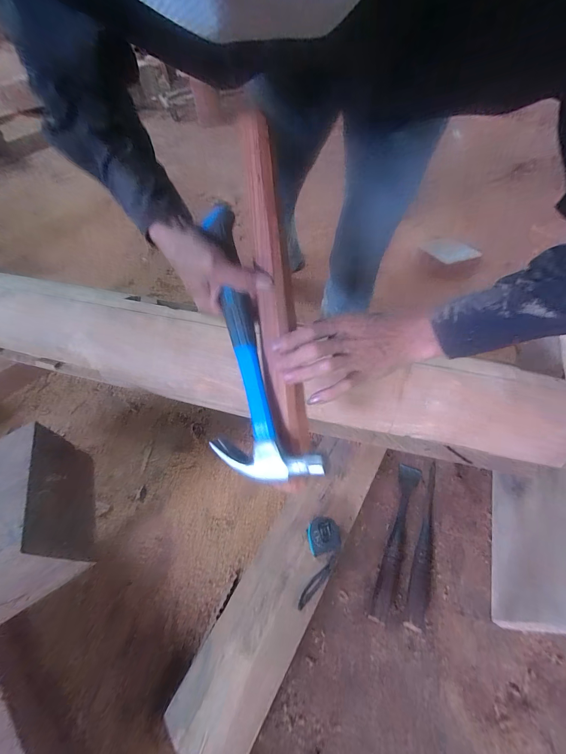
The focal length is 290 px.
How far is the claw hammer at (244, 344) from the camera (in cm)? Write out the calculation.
Opposite edges: (215, 204), (314, 476)
Actual span across the line of sight ≈ 33.2 cm
Span in pixels = √((314 − 215)² + (476 − 204)²) = 289 px
Depth = focal length × actual span ÷ span in pixels = 290 × 33.2 ÷ 289 = 33.3 cm
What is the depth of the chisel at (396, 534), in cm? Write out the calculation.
Opposite edges: (411, 466), (378, 622)
Actual span across the line of sight ≈ 37.1 cm
Span in pixels = √((411 − 378)² + (622 − 466)²) = 159 px
Depth = focal length × actual span ÷ span in pixels = 290 × 37.1 ÷ 159 = 67.7 cm
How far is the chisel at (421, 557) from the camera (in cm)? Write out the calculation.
Opposite edges: (434, 463), (410, 629)
Actual span across the line of sight ≈ 38.6 cm
Span in pixels = √((434 − 410)² + (629 − 463)²) = 168 px
Depth = focal length × actual span ÷ span in pixels = 290 × 38.6 ÷ 168 = 66.6 cm
